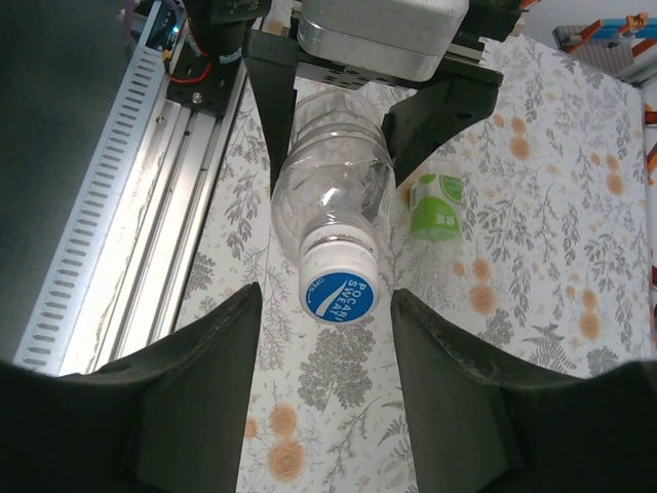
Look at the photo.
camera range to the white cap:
5.4 inches
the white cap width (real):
1.1 inches
